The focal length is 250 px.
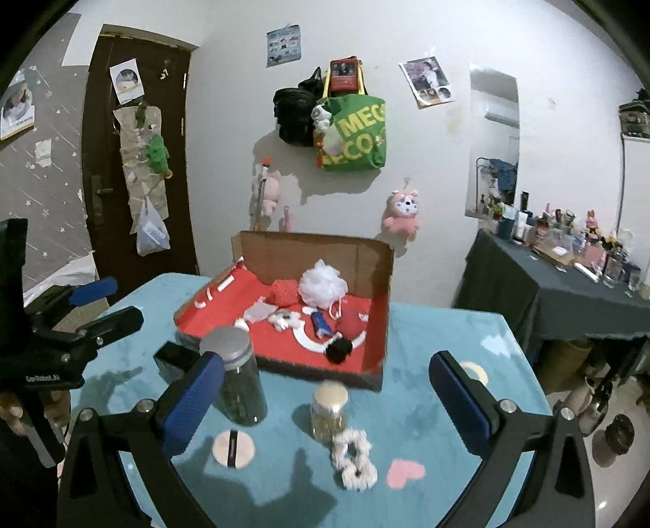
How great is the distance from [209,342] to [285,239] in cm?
34.8

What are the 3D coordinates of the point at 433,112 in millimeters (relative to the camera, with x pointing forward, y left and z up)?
(944, -537, 842)

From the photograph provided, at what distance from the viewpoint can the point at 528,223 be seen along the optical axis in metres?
0.921

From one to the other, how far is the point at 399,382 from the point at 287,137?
116.6 centimetres

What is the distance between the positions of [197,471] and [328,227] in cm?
128.5

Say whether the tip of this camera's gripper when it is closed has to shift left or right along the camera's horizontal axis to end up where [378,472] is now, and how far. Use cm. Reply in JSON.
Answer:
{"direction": "right", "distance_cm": 5.9}

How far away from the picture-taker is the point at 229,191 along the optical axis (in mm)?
1411

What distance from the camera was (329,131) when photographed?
0.977 m

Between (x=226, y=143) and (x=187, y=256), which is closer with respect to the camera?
(x=226, y=143)

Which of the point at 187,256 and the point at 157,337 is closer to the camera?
the point at 157,337

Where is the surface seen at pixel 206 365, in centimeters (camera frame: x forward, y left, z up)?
(9.0, 4.9, -3.5)

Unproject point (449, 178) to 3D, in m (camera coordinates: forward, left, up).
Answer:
(1.075, -0.626, 0.525)

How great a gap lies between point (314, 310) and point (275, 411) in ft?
0.818

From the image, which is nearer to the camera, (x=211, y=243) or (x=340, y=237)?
(x=340, y=237)

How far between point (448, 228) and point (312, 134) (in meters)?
0.837

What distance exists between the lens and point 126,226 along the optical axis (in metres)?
1.034

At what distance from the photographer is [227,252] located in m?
1.611

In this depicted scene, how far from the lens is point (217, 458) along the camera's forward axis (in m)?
0.213

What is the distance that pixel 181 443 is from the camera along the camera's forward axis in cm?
6.1

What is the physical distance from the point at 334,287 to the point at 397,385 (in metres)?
0.238

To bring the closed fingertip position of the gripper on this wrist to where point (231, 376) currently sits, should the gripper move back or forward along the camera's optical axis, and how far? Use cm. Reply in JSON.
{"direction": "forward", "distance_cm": 10.1}

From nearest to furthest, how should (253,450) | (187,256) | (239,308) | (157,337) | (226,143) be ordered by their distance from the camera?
(253,450) < (157,337) < (239,308) < (226,143) < (187,256)

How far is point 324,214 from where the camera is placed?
133.6 cm

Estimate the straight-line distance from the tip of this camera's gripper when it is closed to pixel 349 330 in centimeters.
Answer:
30.0

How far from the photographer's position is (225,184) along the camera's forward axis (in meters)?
1.395

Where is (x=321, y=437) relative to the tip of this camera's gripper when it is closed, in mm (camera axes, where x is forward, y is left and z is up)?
(123, 6, -146)

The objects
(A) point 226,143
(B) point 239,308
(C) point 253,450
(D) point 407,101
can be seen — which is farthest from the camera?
(A) point 226,143
